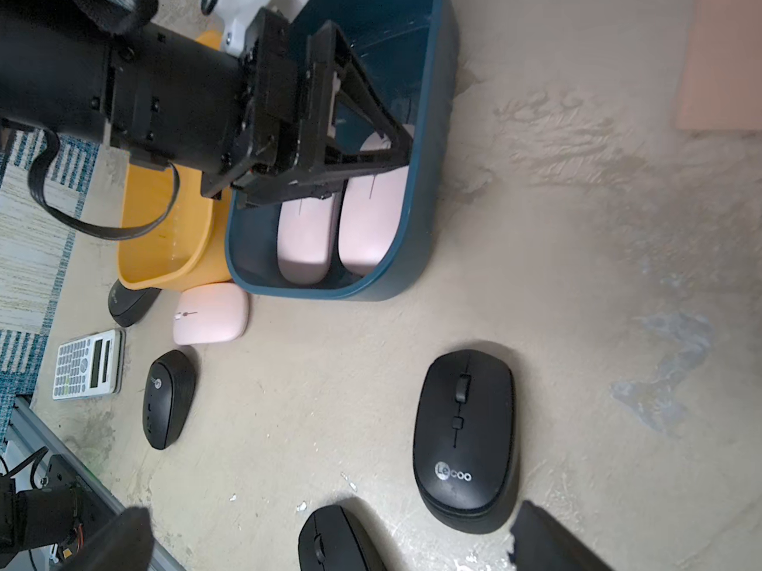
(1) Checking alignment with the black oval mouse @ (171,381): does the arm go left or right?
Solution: Left!
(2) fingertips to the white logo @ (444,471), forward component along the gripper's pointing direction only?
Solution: Still 10.3cm.
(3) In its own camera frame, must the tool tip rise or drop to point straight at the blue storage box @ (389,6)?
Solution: Up.
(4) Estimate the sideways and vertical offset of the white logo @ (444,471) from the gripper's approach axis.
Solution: It's 6.4cm to the right and 8.9cm down.
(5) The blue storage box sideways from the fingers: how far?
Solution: I'd say 4.6cm to the right.
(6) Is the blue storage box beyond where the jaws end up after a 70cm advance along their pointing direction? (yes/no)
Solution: no
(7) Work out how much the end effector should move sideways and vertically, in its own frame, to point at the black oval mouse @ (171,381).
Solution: You'd move 16.5cm to the left and 14.8cm down.
